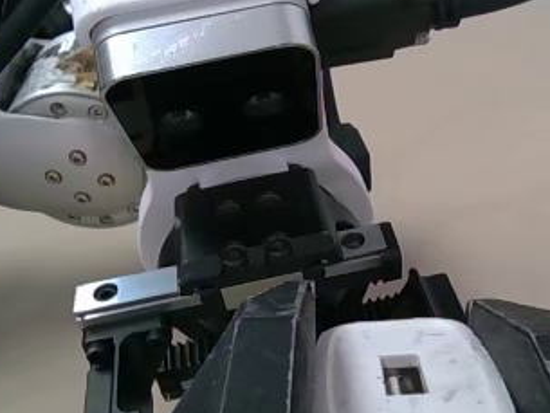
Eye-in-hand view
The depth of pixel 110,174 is 247mm.
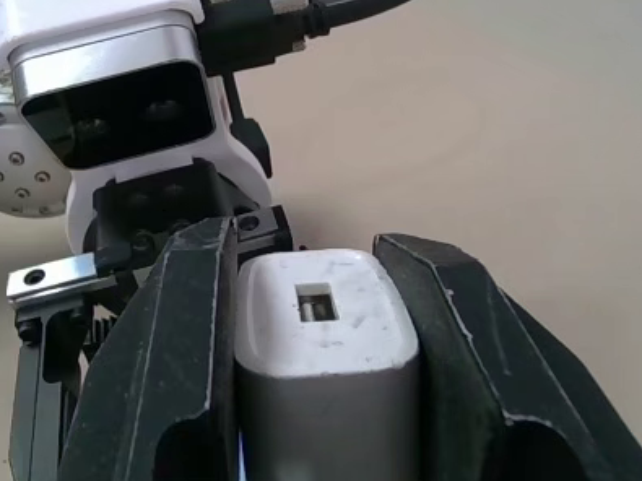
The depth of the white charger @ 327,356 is 75mm.
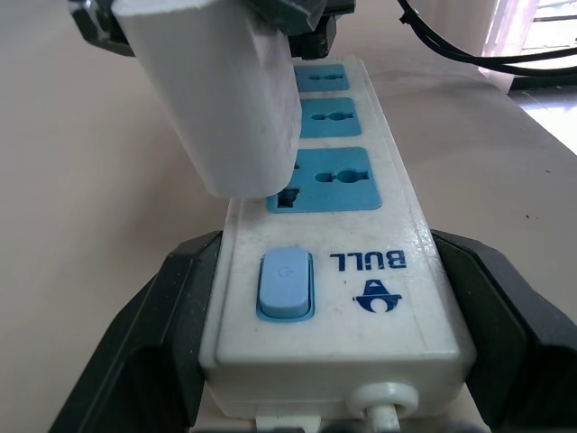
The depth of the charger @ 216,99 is 70mm.
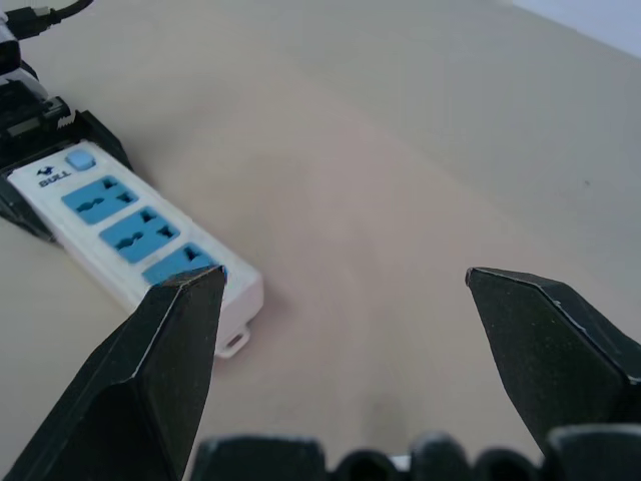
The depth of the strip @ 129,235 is 223mm.
